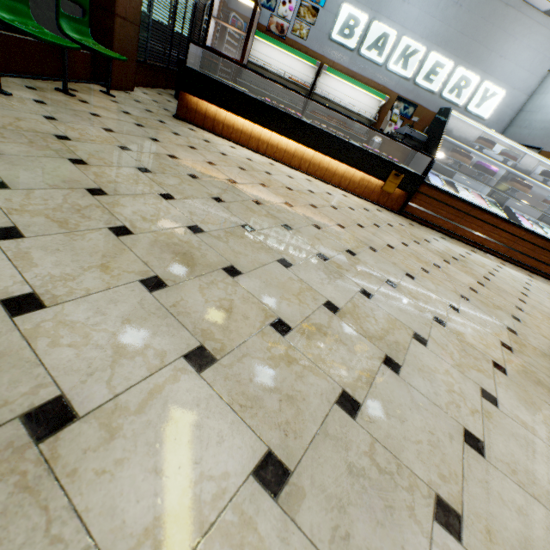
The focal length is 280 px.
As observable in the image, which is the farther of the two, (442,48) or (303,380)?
(442,48)

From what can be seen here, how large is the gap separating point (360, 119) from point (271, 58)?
123 inches

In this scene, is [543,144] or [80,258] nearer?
[80,258]

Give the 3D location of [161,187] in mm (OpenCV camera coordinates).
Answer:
(-855, -660, 2080)

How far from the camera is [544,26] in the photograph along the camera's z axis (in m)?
7.27

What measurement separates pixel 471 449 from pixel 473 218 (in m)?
4.82

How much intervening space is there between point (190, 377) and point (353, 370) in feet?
2.45

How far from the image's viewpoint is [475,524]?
3.03 feet

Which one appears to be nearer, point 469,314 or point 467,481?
point 467,481

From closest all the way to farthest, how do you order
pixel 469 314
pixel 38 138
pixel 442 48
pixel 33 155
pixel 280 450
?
pixel 280 450 < pixel 33 155 < pixel 38 138 < pixel 469 314 < pixel 442 48

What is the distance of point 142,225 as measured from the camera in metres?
1.58

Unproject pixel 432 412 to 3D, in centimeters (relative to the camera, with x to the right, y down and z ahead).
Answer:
(73, 64, 127)

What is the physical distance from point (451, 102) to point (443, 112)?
512cm

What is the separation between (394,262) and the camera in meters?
2.73

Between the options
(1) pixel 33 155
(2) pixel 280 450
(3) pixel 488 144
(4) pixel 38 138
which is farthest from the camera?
(3) pixel 488 144

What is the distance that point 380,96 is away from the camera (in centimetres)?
782

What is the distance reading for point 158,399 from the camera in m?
0.86

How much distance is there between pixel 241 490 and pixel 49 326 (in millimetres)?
792

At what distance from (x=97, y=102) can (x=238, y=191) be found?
2.22 meters

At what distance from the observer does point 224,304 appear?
4.32 ft

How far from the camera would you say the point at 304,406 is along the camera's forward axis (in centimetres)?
104

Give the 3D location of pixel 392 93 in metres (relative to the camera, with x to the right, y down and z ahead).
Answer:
(3.51, -5.44, 8.23)

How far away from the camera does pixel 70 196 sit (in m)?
1.54
